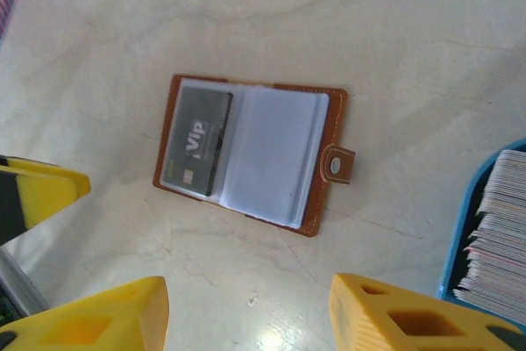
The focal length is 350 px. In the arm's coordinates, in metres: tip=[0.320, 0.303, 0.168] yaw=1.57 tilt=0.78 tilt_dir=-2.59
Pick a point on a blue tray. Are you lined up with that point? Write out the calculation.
Blue tray: at (467, 222)
Going straight down, the gripper lands at: (355, 252)
Error right in the picture ≈ 0.061 m
Error up in the picture ≈ 0.018 m
Picture right, in the arm's axes = (cos(yaw), sin(yaw)) = (cos(1.57), sin(1.57)) = (0.001, 1.000)
Picture up, in the arm's axes = (-sin(yaw), cos(yaw)) = (-1.000, 0.001)
Move = error right * picture right + error up * picture up = 0.061 * (0.001, 1.000) + 0.018 * (-1.000, 0.001) = (-0.018, 0.061) m
New position = tip + move = (0.320, 0.303) + (-0.018, 0.061) = (0.302, 0.364) m
Length of the move = sqrt((-0.018)^2 + 0.061^2) = 0.064 m
Lined up (within 0.02 m)? 0.064 >= 0.02, so no
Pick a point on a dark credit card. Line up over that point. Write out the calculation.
Dark credit card: at (202, 112)
Going straight down, the gripper lands at: (355, 252)
Error right in the picture ≈ -0.113 m
Error up in the picture ≈ 0.112 m
Picture right, in the arm's axes = (cos(yaw), sin(yaw)) = (cos(1.57), sin(1.57)) = (0.001, 1.000)
Picture up, in the arm's axes = (-sin(yaw), cos(yaw)) = (-1.000, 0.001)
Move = error right * picture right + error up * picture up = -0.113 * (0.001, 1.000) + 0.112 * (-1.000, 0.001) = (-0.112, -0.113) m
New position = tip + move = (0.320, 0.303) + (-0.112, -0.113) = (0.208, 0.190) m
Length of the move = sqrt((-0.112)^2 + (-0.113)^2) = 0.159 m
Lined up before the move (within 0.02 m)? 0.159 >= 0.02, so no
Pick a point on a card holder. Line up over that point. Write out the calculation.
Card holder: at (270, 171)
Going straight down, the gripper lands at: (355, 252)
Error right in the picture ≈ -0.054 m
Error up in the picture ≈ 0.058 m
Picture right, in the arm's axes = (cos(yaw), sin(yaw)) = (cos(1.57), sin(1.57)) = (0.001, 1.000)
Picture up, in the arm's axes = (-sin(yaw), cos(yaw)) = (-1.000, 0.001)
Move = error right * picture right + error up * picture up = -0.054 * (0.001, 1.000) + 0.058 * (-1.000, 0.001) = (-0.058, -0.054) m
New position = tip + move = (0.320, 0.303) + (-0.058, -0.054) = (0.262, 0.249) m
Length of the move = sqrt((-0.058)^2 + (-0.054)^2) = 0.079 m
Lined up before the move (within 0.02 m)? 0.079 >= 0.02, so no
